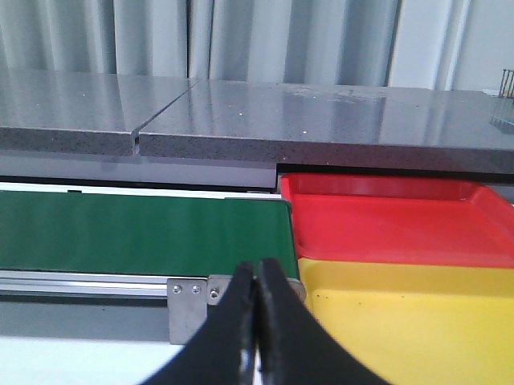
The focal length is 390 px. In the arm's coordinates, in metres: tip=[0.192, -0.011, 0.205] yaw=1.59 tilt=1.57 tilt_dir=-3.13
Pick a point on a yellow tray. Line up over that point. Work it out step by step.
Yellow tray: at (402, 322)
Going straight down, the gripper lands: below the image
Error right in the image ≈ 0.133 m
Error up in the image ≈ 0.212 m
Image right, in the arm's axes = (cos(yaw), sin(yaw)) = (cos(1.59), sin(1.59)) = (-0.019, 1.000)
Image up, in the arm's axes = (-sin(yaw), cos(yaw)) = (-1.000, -0.019)
Move = error right × image right + error up × image up = 0.133 × (-0.019, 1.000) + 0.212 × (-1.000, -0.019) = (-0.215, 0.129) m
Target = tip + move = (0.192, -0.011) + (-0.215, 0.129) = (-0.023, 0.118) m
Length of the move = √((-0.215)² + 0.129²) = 0.251 m
Lined up to begin with (within 0.02 m)? 0.251 ≥ 0.02, so no
